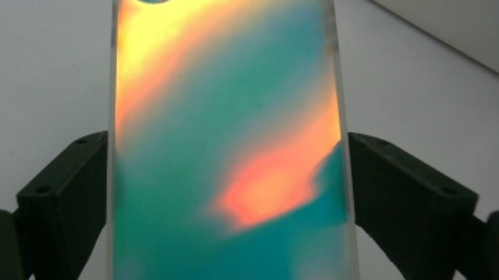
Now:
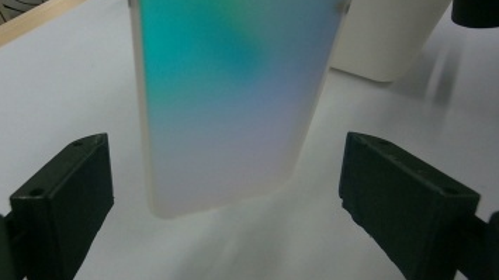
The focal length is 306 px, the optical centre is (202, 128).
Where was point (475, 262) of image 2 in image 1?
on the gripper
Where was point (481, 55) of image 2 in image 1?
out of view
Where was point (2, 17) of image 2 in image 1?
out of view
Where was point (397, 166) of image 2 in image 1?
on the gripper
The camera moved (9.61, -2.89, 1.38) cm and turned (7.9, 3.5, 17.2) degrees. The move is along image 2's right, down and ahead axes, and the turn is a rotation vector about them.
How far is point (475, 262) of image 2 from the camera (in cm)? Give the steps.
Match in image 1: it moves with the camera, so can't triangulate
Depth ≈ 6.5 cm
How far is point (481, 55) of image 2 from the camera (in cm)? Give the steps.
Match in image 1: out of view, so can't triangulate
Depth ≈ 27.4 cm
